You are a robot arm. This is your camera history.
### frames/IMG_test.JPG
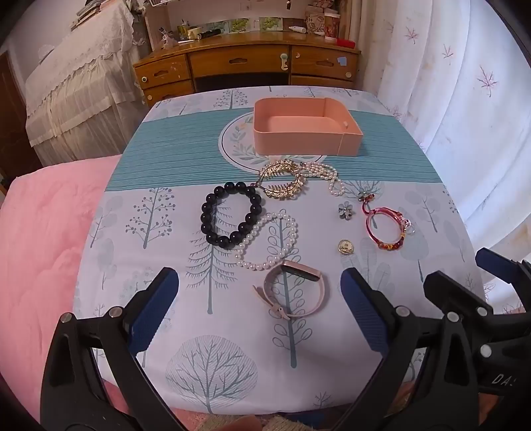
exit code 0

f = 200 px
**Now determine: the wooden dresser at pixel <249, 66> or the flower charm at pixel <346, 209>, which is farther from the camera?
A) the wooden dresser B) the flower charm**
A

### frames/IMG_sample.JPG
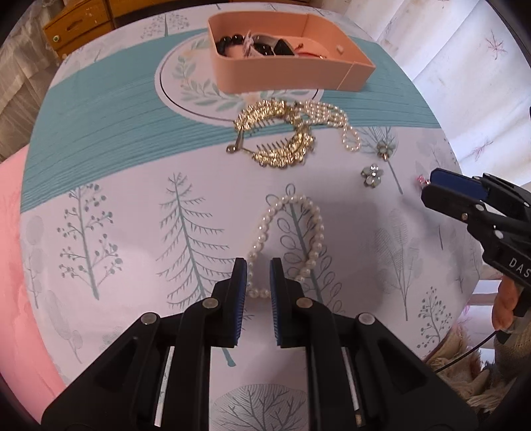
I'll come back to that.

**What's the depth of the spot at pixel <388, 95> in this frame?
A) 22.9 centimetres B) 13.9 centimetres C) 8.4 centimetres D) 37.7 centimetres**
A

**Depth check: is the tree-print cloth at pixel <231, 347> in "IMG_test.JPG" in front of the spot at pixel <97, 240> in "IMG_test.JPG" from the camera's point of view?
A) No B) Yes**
B

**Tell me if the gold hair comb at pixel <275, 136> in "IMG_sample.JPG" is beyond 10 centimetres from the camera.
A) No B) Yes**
B

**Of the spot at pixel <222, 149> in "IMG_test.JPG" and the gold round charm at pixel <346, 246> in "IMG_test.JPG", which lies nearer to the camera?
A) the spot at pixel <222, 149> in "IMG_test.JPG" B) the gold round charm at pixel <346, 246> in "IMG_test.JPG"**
B

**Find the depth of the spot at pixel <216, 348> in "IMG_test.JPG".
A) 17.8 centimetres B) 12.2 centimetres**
A

